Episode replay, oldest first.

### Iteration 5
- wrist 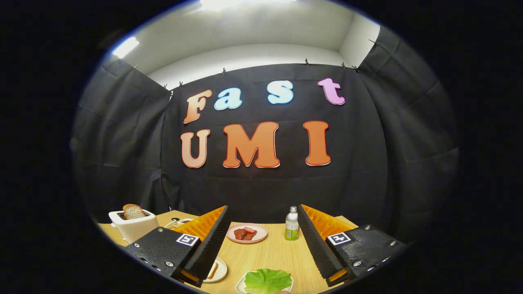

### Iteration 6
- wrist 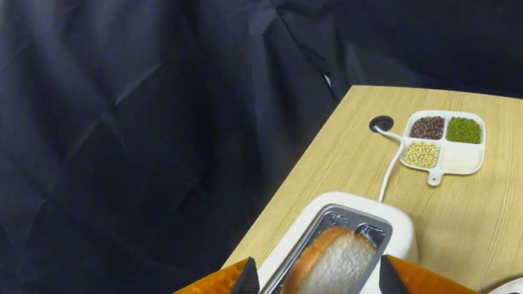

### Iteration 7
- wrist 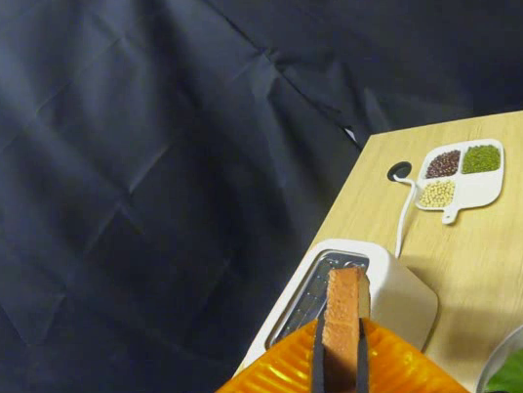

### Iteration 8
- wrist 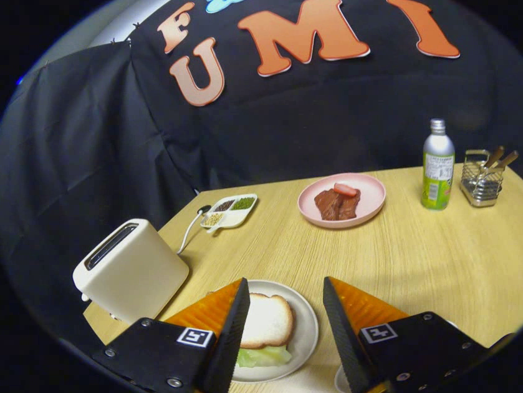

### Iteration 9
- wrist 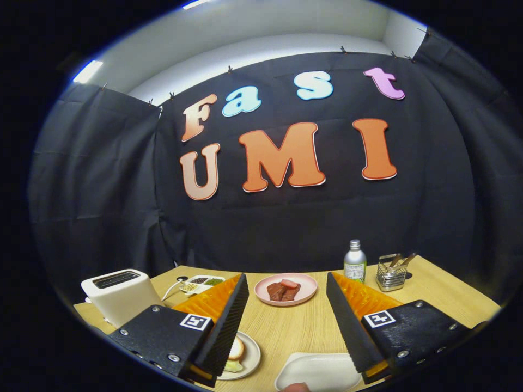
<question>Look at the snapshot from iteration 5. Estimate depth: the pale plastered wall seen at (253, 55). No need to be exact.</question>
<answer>1208 millimeters.</answer>
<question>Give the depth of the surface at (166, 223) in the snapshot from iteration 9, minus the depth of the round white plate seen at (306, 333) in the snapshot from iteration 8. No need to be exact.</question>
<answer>852 millimeters.</answer>
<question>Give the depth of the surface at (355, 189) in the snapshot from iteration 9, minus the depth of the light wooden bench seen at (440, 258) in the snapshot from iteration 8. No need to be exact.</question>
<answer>435 millimeters.</answer>
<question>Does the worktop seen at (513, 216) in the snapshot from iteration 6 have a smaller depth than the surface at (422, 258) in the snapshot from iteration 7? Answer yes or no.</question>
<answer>Yes.</answer>
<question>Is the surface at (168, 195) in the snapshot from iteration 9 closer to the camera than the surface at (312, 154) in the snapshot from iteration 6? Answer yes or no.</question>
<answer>No.</answer>
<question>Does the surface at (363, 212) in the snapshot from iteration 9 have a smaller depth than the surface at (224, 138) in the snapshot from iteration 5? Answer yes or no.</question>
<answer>Yes.</answer>
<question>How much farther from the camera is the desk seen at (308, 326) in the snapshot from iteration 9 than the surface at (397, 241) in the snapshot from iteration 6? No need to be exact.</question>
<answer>112 millimeters.</answer>
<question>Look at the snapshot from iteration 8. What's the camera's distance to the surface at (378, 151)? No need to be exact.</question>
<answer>535 millimeters.</answer>
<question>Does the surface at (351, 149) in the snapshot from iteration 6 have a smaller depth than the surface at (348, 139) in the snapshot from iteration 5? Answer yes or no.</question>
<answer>Yes.</answer>
